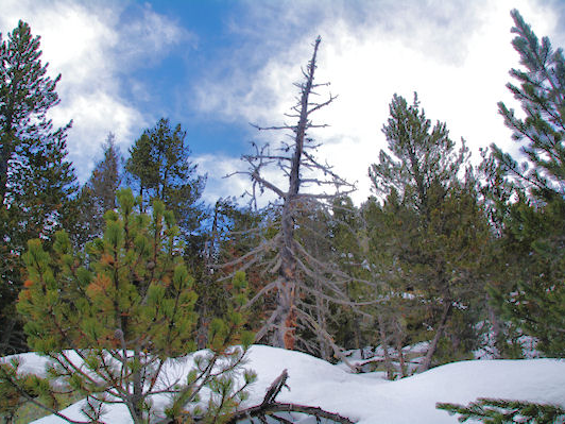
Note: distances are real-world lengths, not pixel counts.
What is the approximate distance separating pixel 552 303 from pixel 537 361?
6.29 ft

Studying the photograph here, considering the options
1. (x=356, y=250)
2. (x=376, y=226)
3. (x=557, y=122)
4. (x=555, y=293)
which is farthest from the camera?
(x=356, y=250)

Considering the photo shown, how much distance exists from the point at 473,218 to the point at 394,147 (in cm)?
392

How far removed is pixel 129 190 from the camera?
247cm

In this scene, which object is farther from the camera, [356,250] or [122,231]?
[356,250]

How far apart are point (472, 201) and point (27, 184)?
14.0 meters

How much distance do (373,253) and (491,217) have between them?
3.51 m

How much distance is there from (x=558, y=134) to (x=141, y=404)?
22.8 ft

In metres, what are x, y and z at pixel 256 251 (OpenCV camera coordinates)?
(-0.52, 0.78, 6.44)

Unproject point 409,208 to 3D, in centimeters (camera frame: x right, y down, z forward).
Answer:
(400, -10, 1013)

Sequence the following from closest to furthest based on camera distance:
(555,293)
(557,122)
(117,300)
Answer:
(117,300), (555,293), (557,122)

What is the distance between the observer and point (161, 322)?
2259mm

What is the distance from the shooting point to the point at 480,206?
28.8 ft

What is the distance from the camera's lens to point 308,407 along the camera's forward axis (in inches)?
110

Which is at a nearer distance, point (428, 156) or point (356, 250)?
point (428, 156)

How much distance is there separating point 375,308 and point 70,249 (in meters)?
9.55

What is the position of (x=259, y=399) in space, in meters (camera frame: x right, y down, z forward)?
(-0.22, 1.77, 3.07)

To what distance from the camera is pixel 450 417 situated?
104 inches

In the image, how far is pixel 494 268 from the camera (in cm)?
753

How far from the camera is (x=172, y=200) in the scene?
569 inches

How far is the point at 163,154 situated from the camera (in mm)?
15689

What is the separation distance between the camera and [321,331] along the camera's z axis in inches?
237
